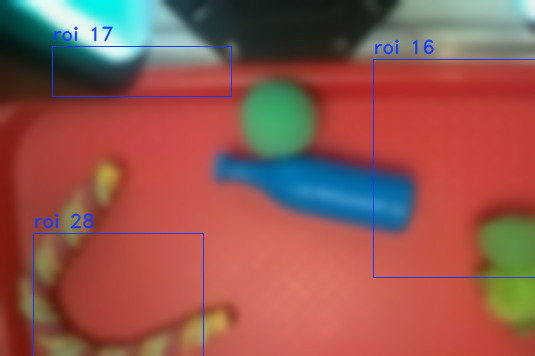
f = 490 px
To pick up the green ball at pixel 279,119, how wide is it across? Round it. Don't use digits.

Four centimetres.

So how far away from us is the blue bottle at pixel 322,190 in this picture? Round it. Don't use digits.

Twenty-five centimetres.

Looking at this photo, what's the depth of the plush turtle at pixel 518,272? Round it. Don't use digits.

Twenty-five centimetres.

